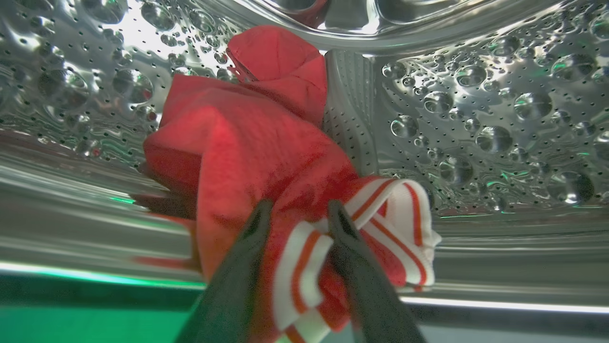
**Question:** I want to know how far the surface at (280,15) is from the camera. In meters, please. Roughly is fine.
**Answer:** Approximately 0.20m.

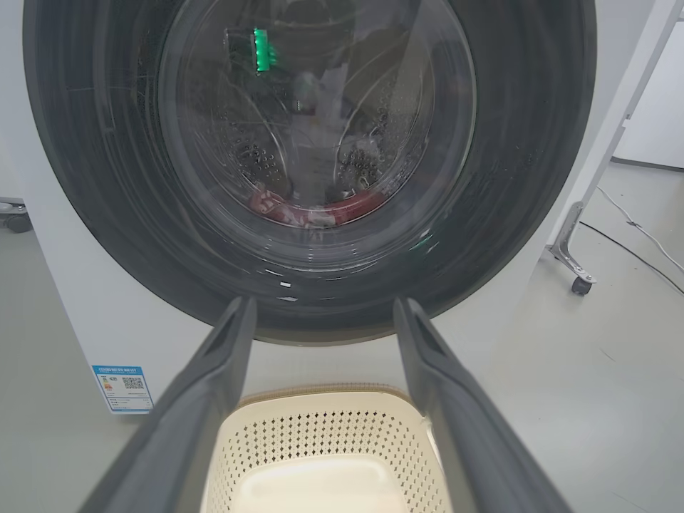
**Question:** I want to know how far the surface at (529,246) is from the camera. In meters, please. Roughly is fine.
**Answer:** Approximately 0.41m.

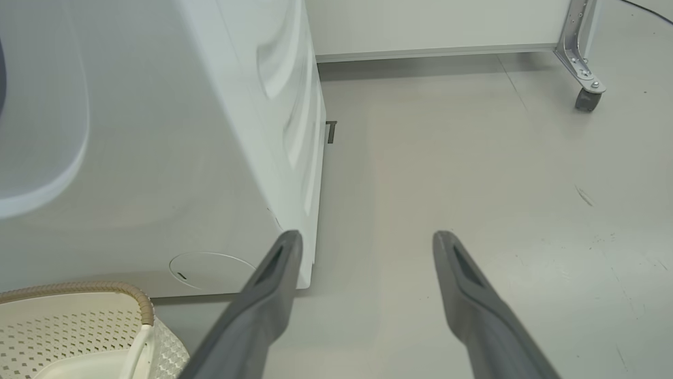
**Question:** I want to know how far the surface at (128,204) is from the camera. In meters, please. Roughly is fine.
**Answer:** Approximately 0.31m.

